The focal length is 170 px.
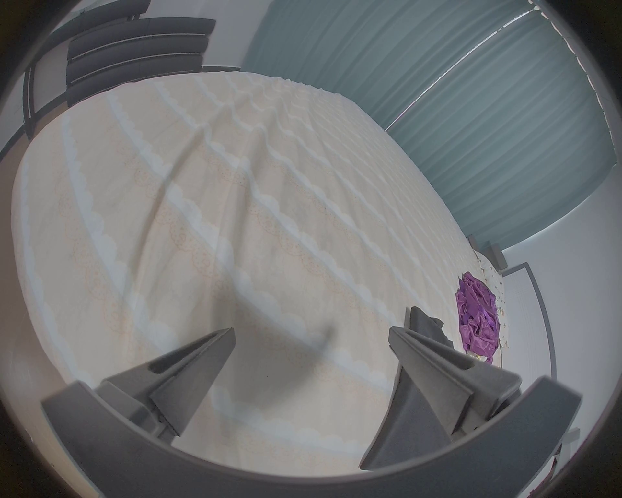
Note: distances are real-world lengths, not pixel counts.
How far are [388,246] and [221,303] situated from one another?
245 mm

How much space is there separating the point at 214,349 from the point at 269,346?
0.173 ft

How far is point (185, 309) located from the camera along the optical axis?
0.091 m

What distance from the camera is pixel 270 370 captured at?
0.105m

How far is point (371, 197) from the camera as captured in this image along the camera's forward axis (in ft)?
0.973

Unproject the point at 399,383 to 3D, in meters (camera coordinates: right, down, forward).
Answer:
(0.105, 0.158, 0.149)

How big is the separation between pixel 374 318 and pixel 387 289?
0.175ft

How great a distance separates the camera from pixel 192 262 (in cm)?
10.7

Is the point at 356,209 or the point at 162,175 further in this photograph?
the point at 356,209

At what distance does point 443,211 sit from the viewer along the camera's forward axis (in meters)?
0.802

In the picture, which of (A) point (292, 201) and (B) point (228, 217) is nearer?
(B) point (228, 217)

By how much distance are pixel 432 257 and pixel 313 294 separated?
1.238ft

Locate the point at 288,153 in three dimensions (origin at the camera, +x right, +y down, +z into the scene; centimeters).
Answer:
(-3.1, -13.7, 22.0)

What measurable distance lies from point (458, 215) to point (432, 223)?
126.5cm

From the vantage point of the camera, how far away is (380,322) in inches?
7.12

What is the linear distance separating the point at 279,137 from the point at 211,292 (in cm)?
24.1

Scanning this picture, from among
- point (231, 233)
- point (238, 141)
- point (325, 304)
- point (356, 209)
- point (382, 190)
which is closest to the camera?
point (231, 233)

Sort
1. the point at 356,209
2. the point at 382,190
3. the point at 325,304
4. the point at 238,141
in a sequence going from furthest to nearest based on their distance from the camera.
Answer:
the point at 382,190 > the point at 356,209 > the point at 238,141 > the point at 325,304

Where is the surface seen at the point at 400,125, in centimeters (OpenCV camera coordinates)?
(72.8, -99.5, 106.0)

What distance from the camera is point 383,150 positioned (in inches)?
22.00

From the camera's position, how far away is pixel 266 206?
162 millimetres

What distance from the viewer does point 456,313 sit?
0.343m

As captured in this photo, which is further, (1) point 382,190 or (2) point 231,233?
(1) point 382,190
